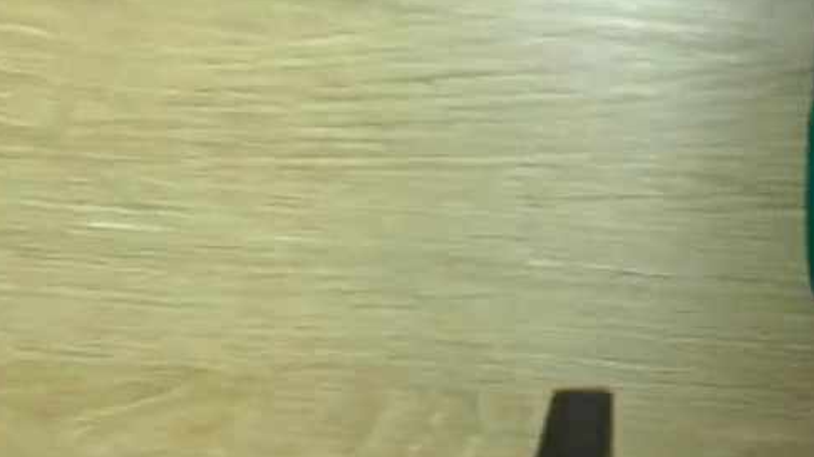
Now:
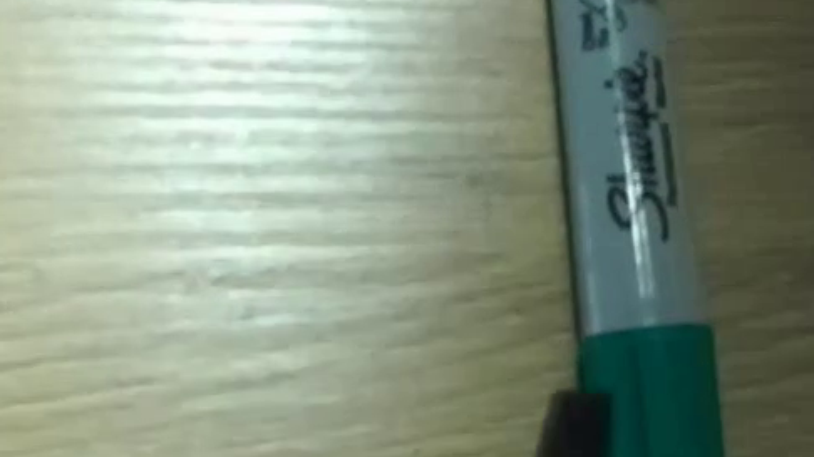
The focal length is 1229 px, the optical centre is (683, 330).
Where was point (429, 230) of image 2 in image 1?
[729, 20]
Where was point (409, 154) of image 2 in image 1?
out of view
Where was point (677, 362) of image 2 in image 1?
out of view
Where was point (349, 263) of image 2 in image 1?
[683, 37]
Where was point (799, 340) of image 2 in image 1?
out of view
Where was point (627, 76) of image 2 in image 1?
out of view
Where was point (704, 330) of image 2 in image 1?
out of view
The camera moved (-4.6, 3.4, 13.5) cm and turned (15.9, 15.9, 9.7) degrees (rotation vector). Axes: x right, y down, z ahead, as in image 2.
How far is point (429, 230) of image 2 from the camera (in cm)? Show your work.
Same point in image 1: (729, 20)
Lens distortion: small
Without the rotation = (729, 20) rotated by (-15.9, -15.9, -9.7) degrees = (361, 390)
Parallax in y = 390 - 230 = 160 px
Pixels from centre = 390 - 330 = 60 px
Depth = (focal length * move down - pixels from centre * move ahead) / parallax = (1229 * 3.4 - 60 * 13.5) / 160 = (4178.6 - 810) / 160 = 3368.6 / 160 = 21.1 cm
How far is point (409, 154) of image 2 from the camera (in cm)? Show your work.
Same point in image 1: out of view, so can't triangulate
Estimated depth ≈ 21.4 cm
